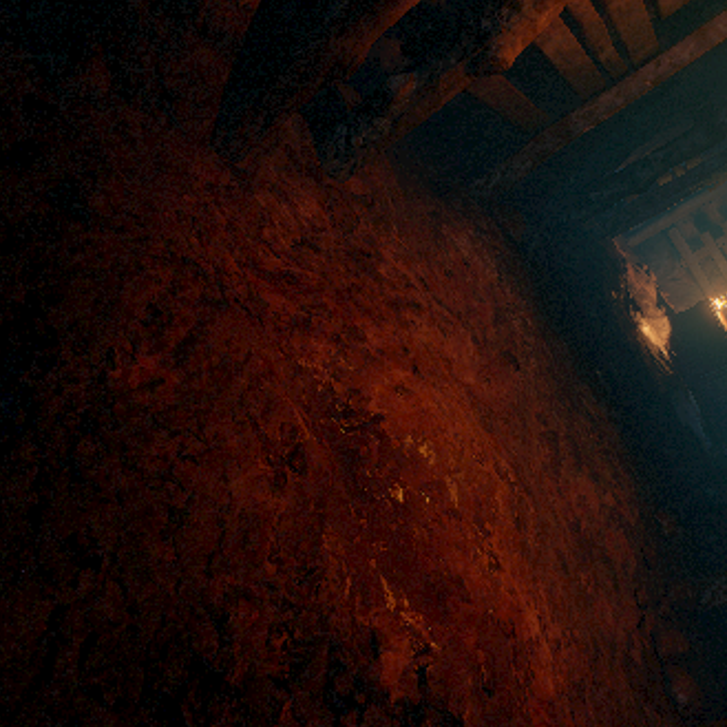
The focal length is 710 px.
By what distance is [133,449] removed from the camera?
218 cm

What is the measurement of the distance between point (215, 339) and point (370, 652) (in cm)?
127

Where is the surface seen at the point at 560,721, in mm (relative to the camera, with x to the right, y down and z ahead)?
(946, 1735, 3420)

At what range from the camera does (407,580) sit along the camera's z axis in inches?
117

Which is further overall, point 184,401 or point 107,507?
point 184,401

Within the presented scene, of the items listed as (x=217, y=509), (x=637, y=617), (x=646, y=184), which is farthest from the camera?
(x=646, y=184)

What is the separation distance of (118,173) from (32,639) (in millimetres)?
1799

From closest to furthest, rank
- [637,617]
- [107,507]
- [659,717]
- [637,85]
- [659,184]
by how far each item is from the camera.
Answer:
[107,507] < [659,717] < [637,617] < [637,85] < [659,184]

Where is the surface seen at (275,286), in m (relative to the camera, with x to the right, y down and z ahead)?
(-0.44, -0.38, 3.48)

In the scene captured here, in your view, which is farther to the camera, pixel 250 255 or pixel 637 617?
pixel 637 617

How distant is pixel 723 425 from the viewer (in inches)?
570

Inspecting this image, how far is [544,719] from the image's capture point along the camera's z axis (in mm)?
3306

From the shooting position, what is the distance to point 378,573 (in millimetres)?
2808

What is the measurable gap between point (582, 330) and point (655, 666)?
4179 mm

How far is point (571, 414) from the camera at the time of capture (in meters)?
6.13

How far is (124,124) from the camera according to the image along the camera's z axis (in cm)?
303

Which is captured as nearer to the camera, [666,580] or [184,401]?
[184,401]

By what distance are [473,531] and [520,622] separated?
1.57 ft

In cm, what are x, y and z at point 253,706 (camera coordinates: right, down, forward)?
(-34, 105, 214)

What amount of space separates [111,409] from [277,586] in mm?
795

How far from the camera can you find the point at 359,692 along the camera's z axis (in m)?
2.42

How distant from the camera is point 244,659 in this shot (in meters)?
2.17

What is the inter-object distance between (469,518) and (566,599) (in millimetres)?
1438
